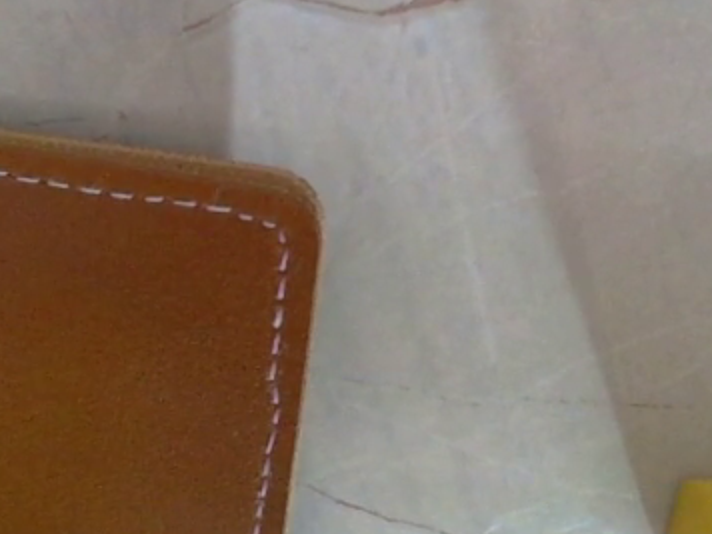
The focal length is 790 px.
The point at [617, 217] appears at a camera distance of 3 inches.
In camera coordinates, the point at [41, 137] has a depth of 3 inches.
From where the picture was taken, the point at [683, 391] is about 4 inches away.
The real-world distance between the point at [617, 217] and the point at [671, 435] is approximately 1 inch.
